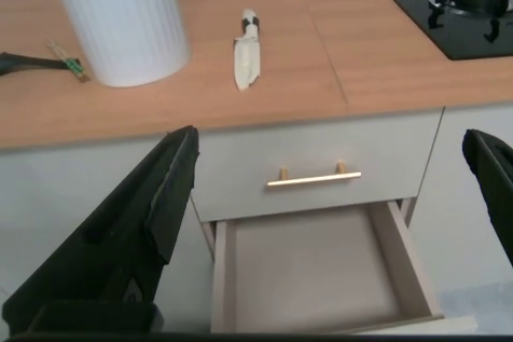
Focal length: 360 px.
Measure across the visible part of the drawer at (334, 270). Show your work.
True size ≈ 29.5 cm
Edge pixels: (214, 284), (420, 261)
Size in the image = √((420 - 214)² + (284 - 261)²) = 207 px
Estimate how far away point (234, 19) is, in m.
0.593
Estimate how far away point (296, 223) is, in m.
0.680
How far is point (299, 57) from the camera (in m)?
0.490
